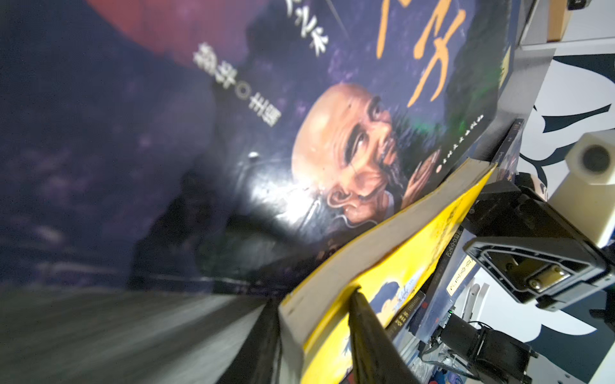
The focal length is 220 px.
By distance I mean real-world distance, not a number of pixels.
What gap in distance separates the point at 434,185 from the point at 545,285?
0.155m

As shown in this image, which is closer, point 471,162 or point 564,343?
point 471,162

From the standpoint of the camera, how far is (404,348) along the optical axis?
343 millimetres

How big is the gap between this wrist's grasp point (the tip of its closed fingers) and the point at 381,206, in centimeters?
5.2

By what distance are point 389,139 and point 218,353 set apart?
10.5 centimetres

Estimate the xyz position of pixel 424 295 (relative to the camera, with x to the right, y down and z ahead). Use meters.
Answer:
(0.131, 0.122, 0.253)

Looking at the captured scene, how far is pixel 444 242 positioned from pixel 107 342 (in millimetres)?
187

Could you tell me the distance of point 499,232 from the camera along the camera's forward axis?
0.723 ft

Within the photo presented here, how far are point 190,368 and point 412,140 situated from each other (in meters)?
0.122

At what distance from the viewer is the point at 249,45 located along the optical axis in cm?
4.3

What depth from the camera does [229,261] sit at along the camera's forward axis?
2.41 inches

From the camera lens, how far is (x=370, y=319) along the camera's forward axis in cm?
7.5

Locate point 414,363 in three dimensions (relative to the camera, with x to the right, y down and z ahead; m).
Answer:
(0.206, 0.343, 0.440)

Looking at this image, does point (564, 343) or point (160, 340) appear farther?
point (564, 343)

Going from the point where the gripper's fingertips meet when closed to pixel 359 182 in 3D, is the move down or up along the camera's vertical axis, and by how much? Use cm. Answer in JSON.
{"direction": "up", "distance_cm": 5.1}

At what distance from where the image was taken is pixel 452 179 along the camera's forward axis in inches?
5.41

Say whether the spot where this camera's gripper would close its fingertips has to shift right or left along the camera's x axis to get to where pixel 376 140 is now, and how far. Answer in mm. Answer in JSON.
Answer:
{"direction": "right", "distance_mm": 23}

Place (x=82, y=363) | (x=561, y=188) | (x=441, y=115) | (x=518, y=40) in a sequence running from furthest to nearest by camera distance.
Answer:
(x=518, y=40), (x=561, y=188), (x=441, y=115), (x=82, y=363)

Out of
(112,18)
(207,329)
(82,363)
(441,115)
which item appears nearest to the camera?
(112,18)

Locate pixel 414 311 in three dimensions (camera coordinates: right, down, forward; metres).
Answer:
(0.107, 0.127, 0.229)

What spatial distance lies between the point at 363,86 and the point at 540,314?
87.3 centimetres

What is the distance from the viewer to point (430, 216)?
114mm

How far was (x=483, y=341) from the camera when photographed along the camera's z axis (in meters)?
0.406

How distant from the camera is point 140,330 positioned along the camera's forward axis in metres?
0.064

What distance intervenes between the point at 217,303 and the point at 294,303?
2.9 centimetres

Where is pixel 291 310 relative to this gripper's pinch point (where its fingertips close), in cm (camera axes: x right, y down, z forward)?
(-0.8, -1.0, -2.2)

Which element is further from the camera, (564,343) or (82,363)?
(564,343)
